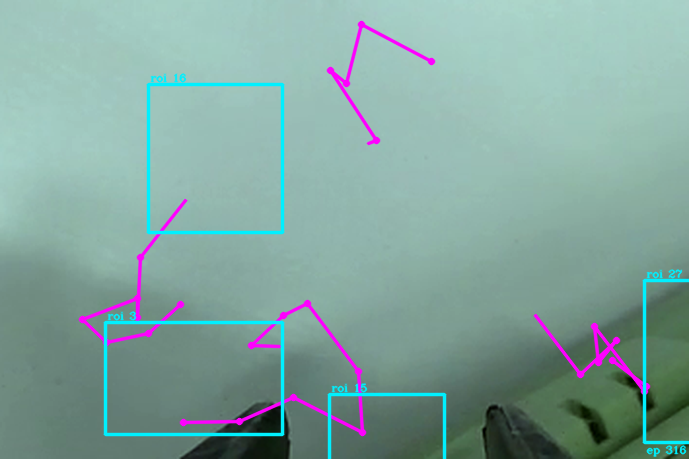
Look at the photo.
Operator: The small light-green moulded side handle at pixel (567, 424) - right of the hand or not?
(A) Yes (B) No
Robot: (A) Yes
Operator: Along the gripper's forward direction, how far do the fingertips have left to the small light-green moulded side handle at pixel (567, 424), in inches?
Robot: 0.8 inches.
